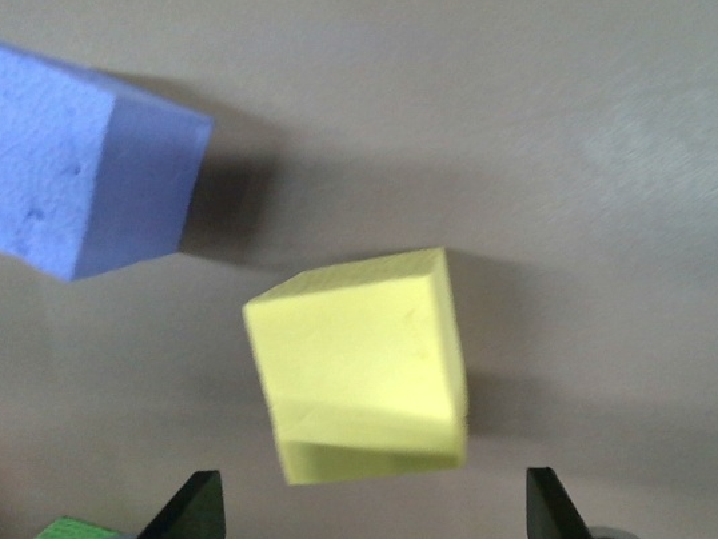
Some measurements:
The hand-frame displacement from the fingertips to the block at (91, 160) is 3.3 inches to the left, 3.9 inches up and 0.0 inches forward.
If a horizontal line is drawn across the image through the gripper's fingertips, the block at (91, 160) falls above it.
